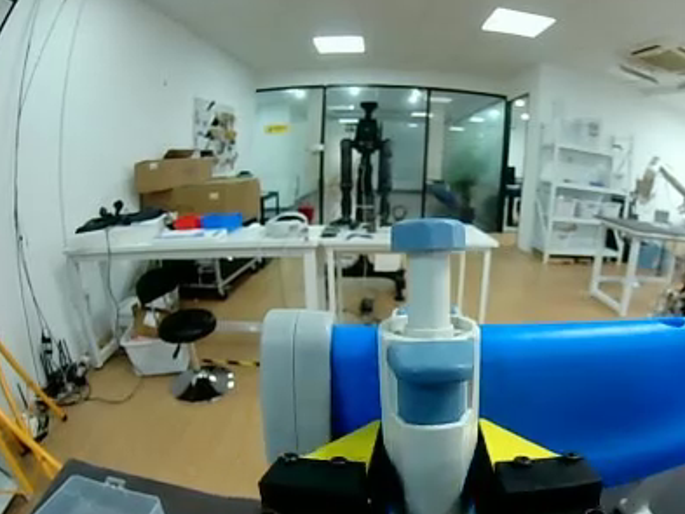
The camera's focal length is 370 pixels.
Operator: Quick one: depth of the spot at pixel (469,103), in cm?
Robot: 517.1 cm.
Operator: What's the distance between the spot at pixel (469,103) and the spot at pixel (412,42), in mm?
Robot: 1687 mm.
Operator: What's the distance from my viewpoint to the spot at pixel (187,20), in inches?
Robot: 115.6 in.
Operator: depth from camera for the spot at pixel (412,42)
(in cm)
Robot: 395.7 cm.
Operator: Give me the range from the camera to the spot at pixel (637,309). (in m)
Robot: 2.436 m.
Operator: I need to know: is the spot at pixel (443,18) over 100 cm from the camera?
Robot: Yes.
